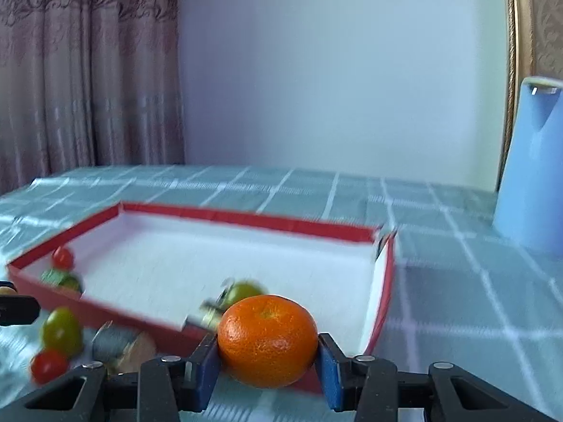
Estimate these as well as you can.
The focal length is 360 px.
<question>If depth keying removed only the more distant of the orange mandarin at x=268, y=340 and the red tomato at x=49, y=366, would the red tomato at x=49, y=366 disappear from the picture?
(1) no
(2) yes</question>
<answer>(2)</answer>
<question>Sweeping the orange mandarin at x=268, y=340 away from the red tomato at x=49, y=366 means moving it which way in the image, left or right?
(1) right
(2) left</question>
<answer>(1)</answer>
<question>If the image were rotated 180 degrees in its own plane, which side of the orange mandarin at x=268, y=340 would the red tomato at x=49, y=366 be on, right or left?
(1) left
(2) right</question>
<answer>(2)</answer>
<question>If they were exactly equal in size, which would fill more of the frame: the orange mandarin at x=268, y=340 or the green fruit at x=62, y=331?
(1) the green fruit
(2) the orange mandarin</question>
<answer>(2)</answer>
